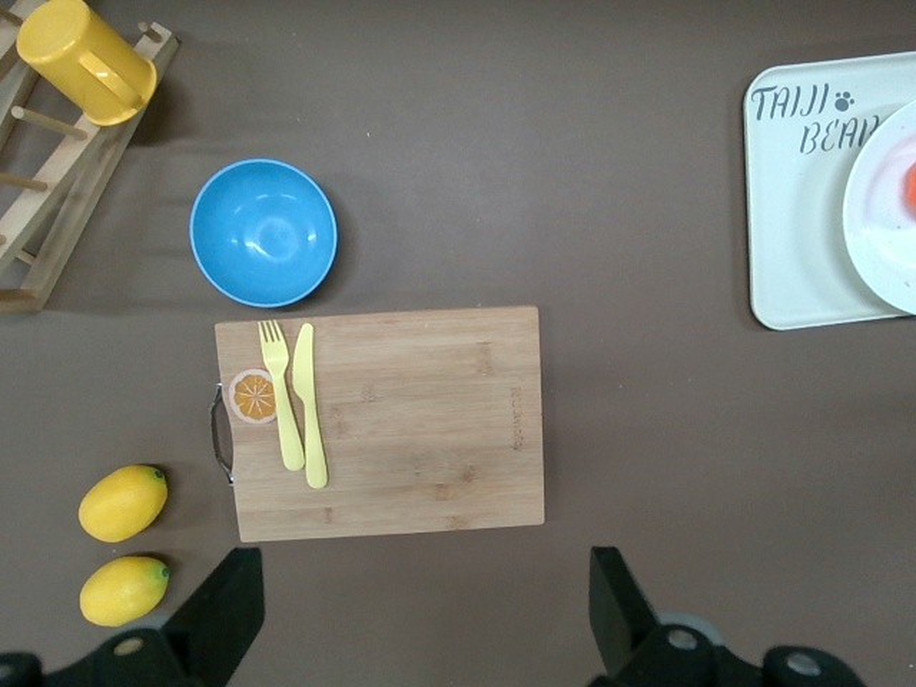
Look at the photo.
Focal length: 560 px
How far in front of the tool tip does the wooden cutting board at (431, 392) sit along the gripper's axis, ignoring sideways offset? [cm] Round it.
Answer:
41 centimeters
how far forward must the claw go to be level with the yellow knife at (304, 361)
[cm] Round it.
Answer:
40 centimeters
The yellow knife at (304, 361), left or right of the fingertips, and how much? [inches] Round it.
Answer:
left: 6 inches
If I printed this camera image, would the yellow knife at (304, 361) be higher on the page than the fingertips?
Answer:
yes
